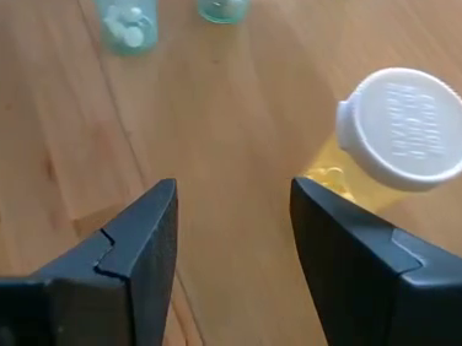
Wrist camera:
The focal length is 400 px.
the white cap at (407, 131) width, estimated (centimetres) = 2.5
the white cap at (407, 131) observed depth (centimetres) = 8.0
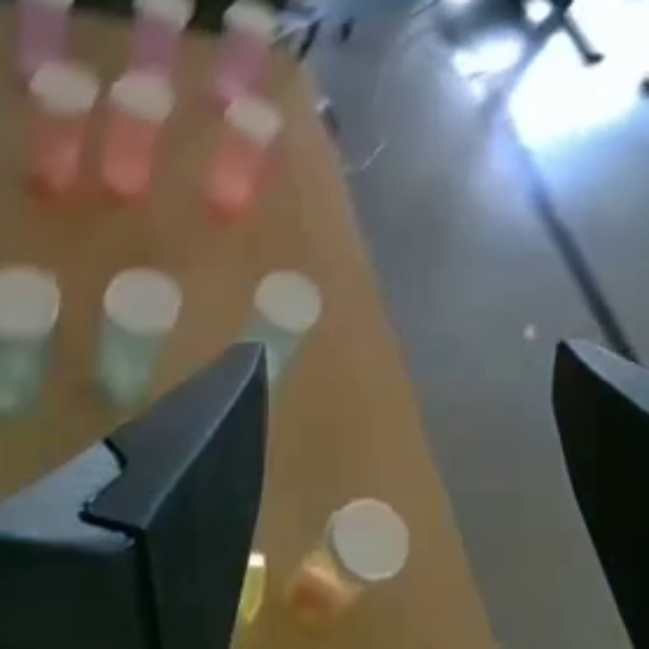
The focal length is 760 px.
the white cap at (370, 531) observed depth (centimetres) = 24.5
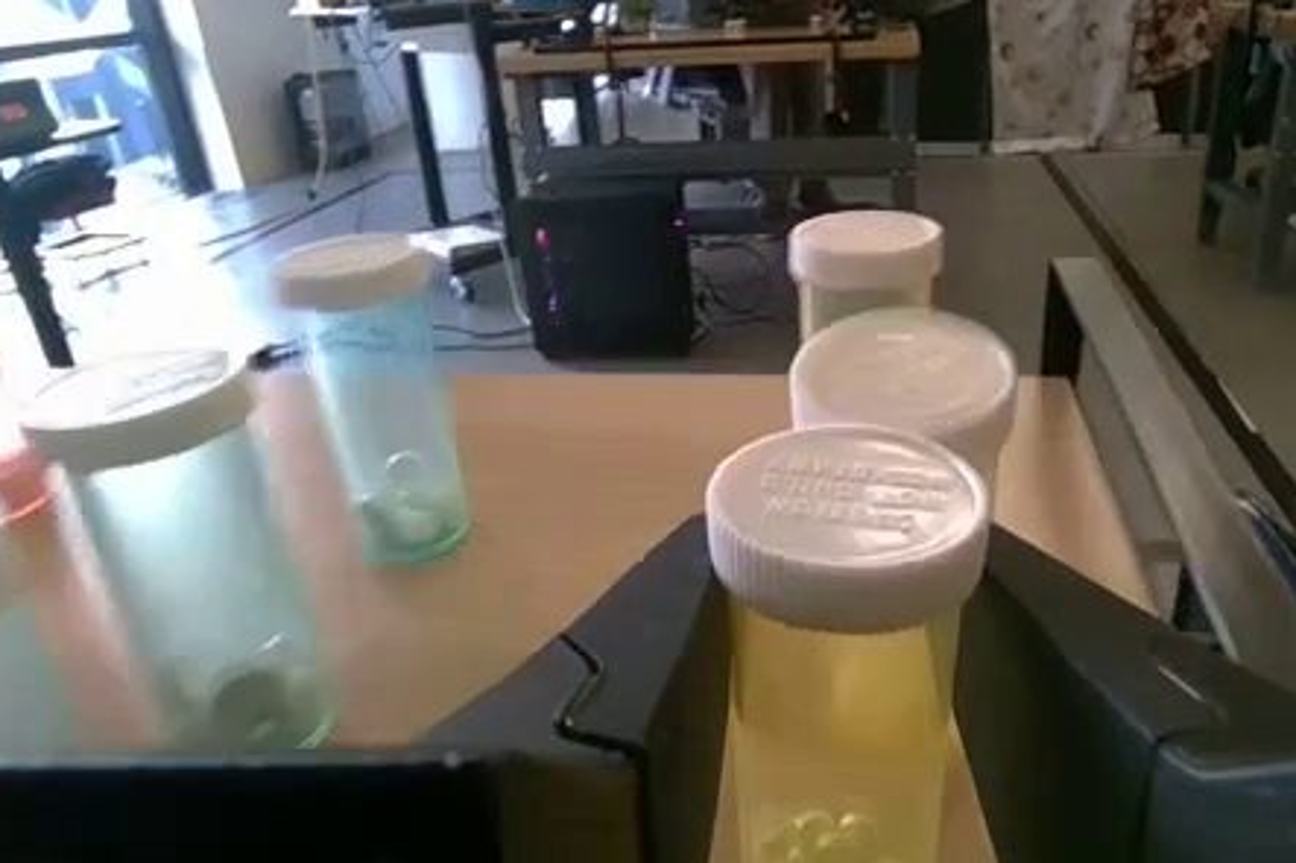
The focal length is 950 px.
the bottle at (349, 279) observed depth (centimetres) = 16.4
